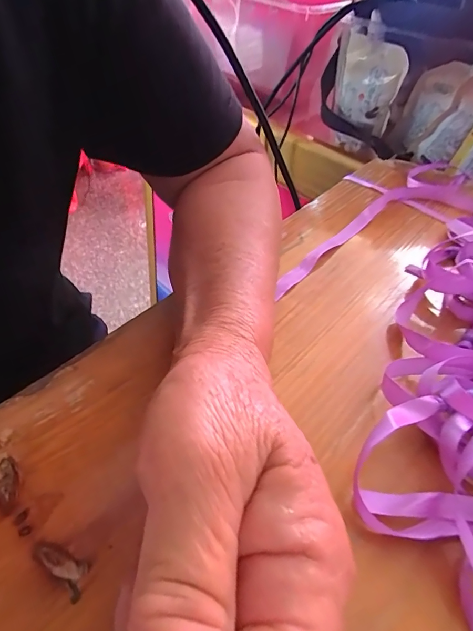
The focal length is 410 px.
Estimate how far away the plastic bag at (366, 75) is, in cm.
47.4
